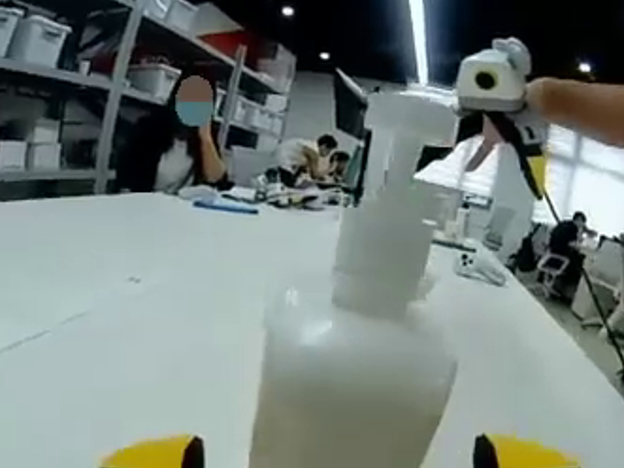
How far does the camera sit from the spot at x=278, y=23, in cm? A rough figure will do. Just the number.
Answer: 474
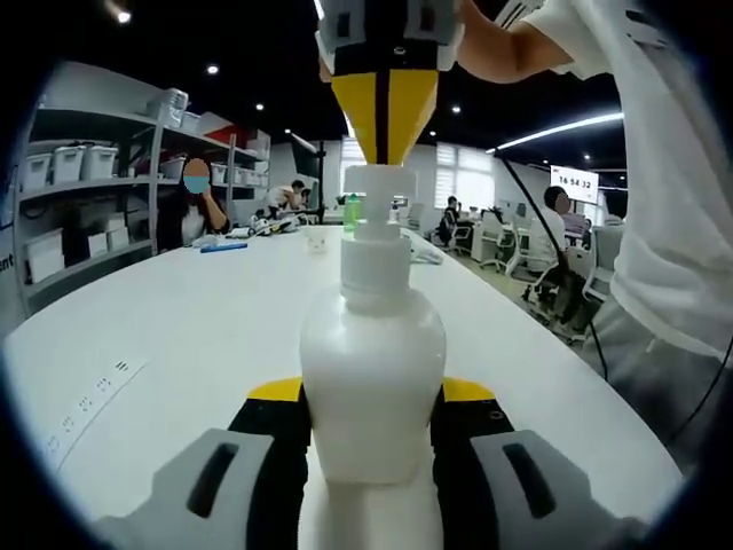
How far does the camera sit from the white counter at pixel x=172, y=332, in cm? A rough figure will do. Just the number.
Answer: 26
